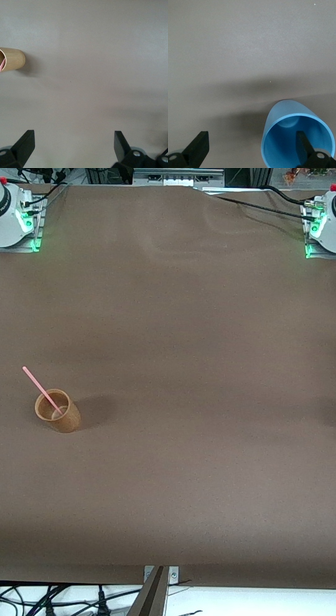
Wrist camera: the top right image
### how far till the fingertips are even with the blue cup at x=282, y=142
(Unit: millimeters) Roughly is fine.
67 mm

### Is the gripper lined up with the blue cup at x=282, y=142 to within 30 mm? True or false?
false

